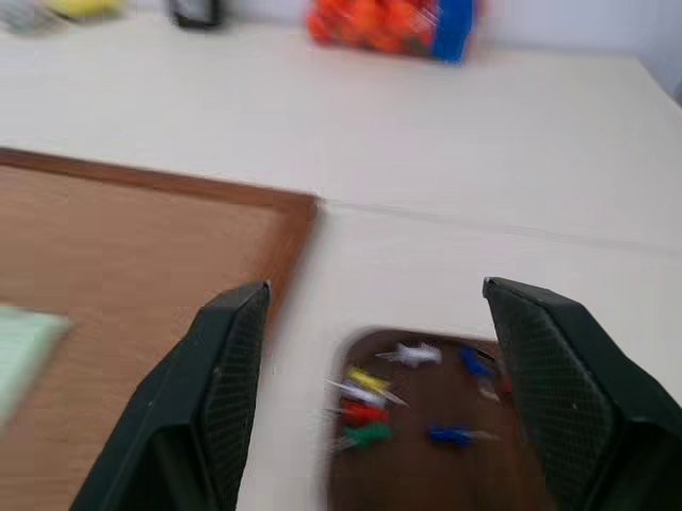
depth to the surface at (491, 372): 18 centimetres
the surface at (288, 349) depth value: 20 centimetres
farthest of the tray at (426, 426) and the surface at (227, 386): The tray at (426, 426)
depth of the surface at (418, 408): 17 centimetres
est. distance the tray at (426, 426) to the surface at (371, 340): 4 centimetres
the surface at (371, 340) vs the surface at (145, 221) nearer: The surface at (371, 340)
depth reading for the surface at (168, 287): 21 centimetres
